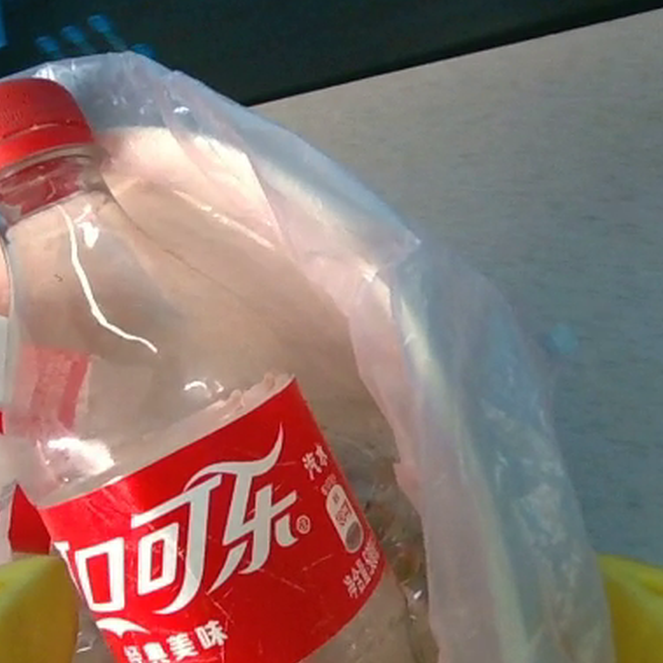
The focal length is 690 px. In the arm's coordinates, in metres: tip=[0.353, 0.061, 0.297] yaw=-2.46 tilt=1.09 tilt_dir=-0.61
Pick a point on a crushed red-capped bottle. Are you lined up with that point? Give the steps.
Crushed red-capped bottle: pixel (188, 487)
Spot straight below the gripper: (375, 615)
Offset right in the image ≈ -0.018 m
Offset up in the image ≈ 0.016 m
Image right, in the arm's axes = (cos(yaw), sin(yaw)) = (cos(-2.46), sin(-2.46)) = (-0.777, -0.630)
Image up, in the arm's axes = (-sin(yaw), cos(yaw)) = (0.630, -0.777)
Move = offset right * image right + offset up * image up = -0.018 * (-0.777, -0.630) + 0.016 * (0.630, -0.777) = (0.024, -0.001) m
Goal = tip + move = (0.353, 0.061) + (0.024, -0.001) = (0.377, 0.060) m
Length of the move = sqrt(0.024^2 + (-0.001)^2) = 0.024 m
Lined up (within 0.02 m)? 0.024 >= 0.02, so no
